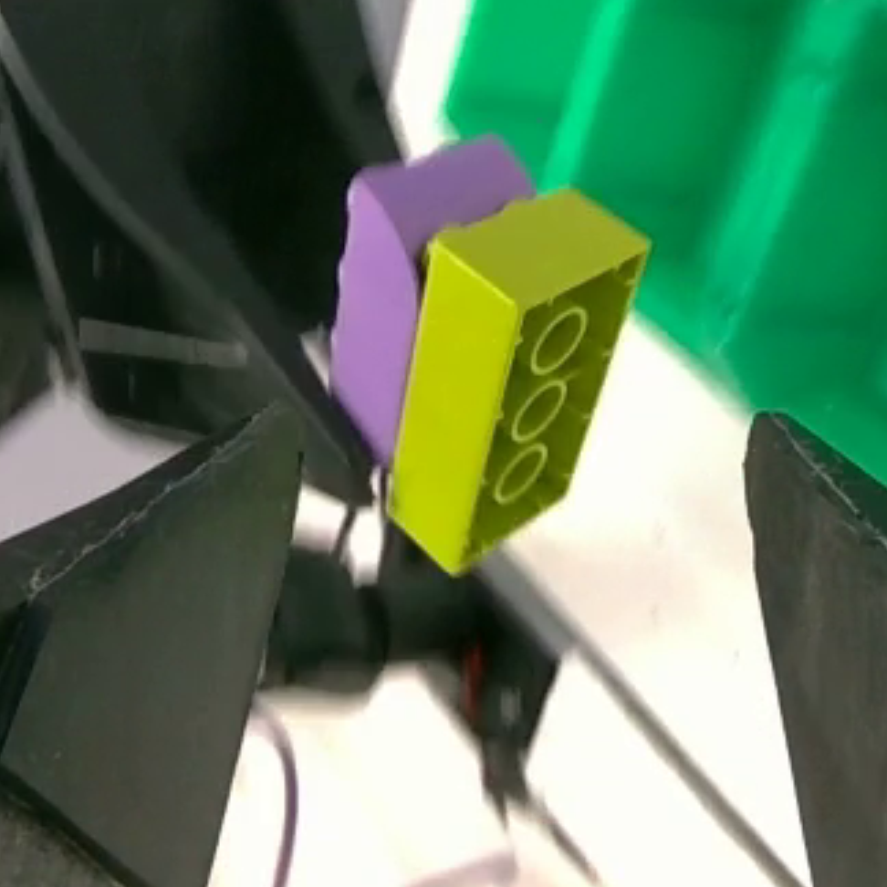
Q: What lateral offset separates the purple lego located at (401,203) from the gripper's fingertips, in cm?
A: left: 2.0 centimetres
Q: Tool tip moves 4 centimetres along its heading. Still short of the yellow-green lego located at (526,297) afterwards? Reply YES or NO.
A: NO
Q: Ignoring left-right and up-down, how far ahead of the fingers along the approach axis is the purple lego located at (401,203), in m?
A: roughly 0.040 metres
